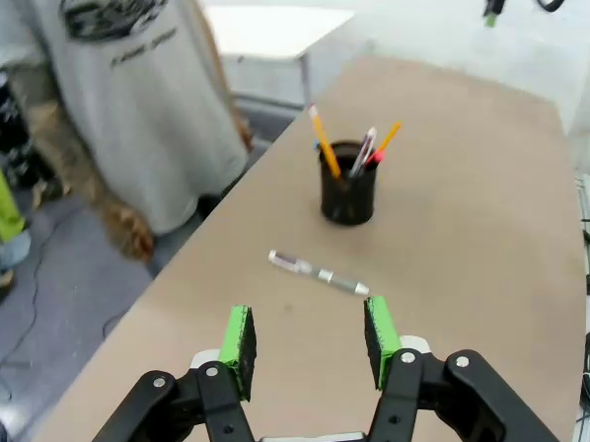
What's the distance from my viewpoint to the holder near [348, 186]?

Relative to the camera, the holder near [348, 186] sits at a depth of 0.47 m.

point [72, 292] or the silver pen near [319, 272] nearer to camera

Between point [72, 292] and the silver pen near [319, 272], the one closer to the camera is the silver pen near [319, 272].

What depth does the camera see point [119, 331] at?

The depth of point [119, 331] is 0.42 m.

Tell me how far into the scene point [288, 82] sits, measured from the camera.

Judging by eye, point [288, 82] is 2.32 m from the camera.

which one is more distant point [587, 153] or point [550, 26]

When point [587, 153] and point [550, 26] are compared by camera distance, the farther is point [587, 153].

Would you say point [410, 288] or point [258, 155] is farther from the camera?

Given point [410, 288] and point [258, 155], the farther one from the lens is point [258, 155].

So how far is the silver pen near [319, 272] from the holder near [348, 186]?

Taking depth into account, the silver pen near [319, 272] and the holder near [348, 186] are 0.12 m apart.

